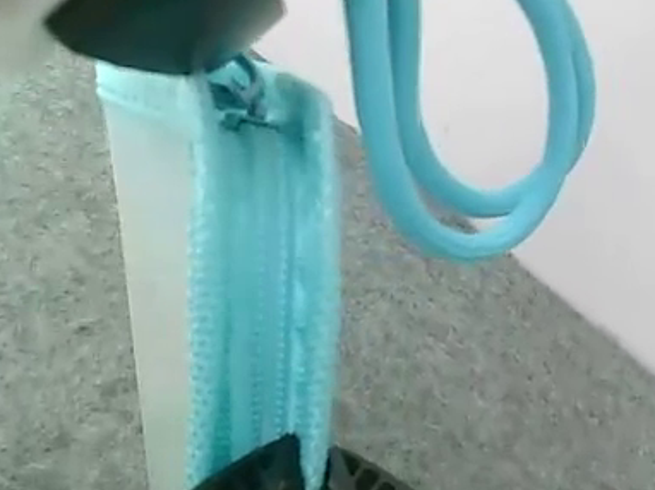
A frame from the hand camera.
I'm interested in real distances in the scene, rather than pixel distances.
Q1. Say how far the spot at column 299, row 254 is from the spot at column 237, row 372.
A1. 2.3 centimeters

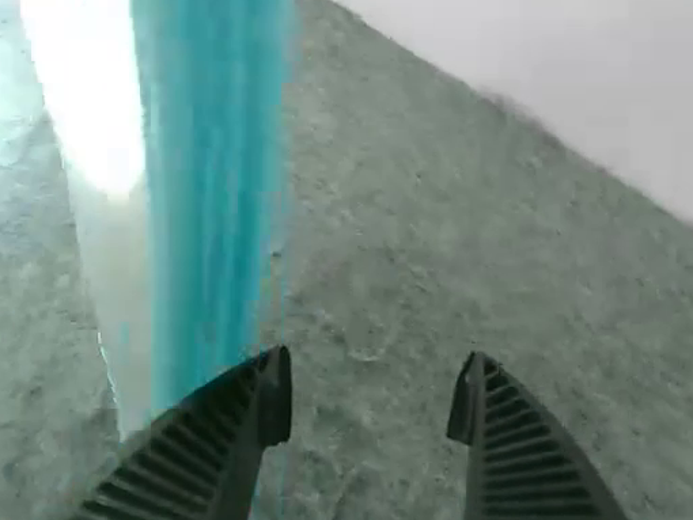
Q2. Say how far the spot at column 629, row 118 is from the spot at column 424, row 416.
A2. 24.7 centimeters

